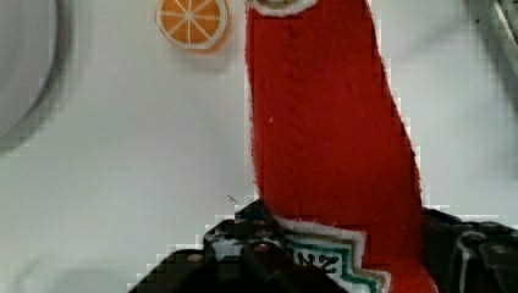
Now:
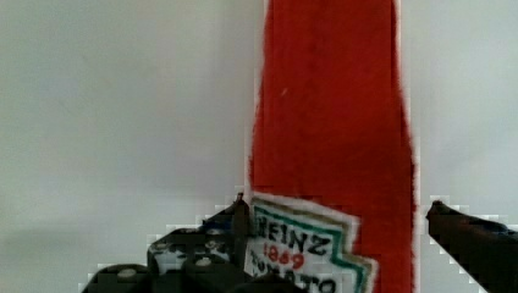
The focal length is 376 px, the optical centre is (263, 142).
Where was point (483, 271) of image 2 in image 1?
on the gripper
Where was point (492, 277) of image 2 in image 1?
on the gripper
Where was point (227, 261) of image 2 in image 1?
on the gripper
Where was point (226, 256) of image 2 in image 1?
on the gripper
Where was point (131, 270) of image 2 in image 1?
on the gripper
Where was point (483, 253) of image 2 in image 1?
on the gripper
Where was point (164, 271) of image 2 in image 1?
on the gripper
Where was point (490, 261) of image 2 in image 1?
on the gripper
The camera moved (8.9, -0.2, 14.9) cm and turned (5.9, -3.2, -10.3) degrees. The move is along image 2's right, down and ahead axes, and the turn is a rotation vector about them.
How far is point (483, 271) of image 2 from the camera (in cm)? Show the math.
Same point in image 1: it moves with the camera, so can't triangulate
Estimated depth: about 13.0 cm
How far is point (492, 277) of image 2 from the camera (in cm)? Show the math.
Same point in image 1: it moves with the camera, so can't triangulate
Estimated depth: about 12.5 cm
